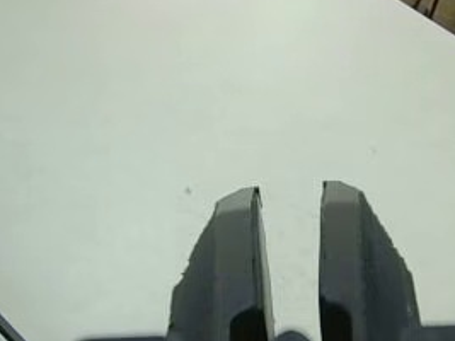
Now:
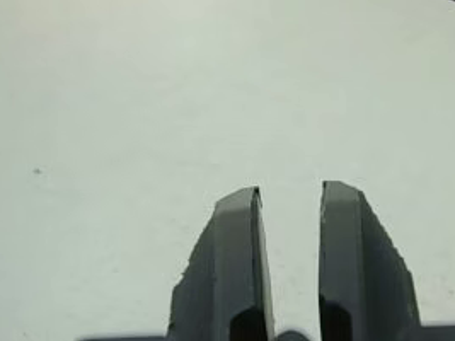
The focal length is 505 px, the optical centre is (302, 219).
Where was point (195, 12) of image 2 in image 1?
[339, 67]
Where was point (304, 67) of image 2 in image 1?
[435, 147]
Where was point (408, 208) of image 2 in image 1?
out of view
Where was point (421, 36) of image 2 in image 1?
out of view
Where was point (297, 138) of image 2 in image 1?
[425, 220]
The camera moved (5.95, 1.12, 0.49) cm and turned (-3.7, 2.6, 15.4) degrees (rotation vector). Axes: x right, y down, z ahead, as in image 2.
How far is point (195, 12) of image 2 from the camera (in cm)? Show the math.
Match in image 1: (339, 67)
Lens distortion: small
Without the rotation = (339, 67) rotated by (3.7, -2.6, -15.4) degrees = (270, 30)
Parallax in x = 270 − 195 = 75 px
Pixels from centre = 270 − 302 = -32 px
Depth = (focal length × move right − pixels from centre × move ahead) ÷ parallax = (505 × 5.95 − (-32) × 0.49) ÷ 75 = (3004.75 − (-15.68)) ÷ 75 = 3020.43 ÷ 75 = 40.3 cm
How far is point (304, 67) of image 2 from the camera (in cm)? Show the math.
Match in image 1: (435, 147)
Lens distortion: small
Without the rotation = (435, 147) rotated by (3.7, -2.6, -15.4) degrees = (384, 85)
Parallax in x = 384 − 304 = 80 px
Pixels from centre = 384 − 302 = 82 px
Depth = (focal length × move right − pixels from centre × move ahead) ÷ parallax = (505 × 5.95 − 82 × 0.49) ÷ 80 = (3004.75 − 40.18) ÷ 80 = 2964.57 ÷ 80 = 37.1 cm
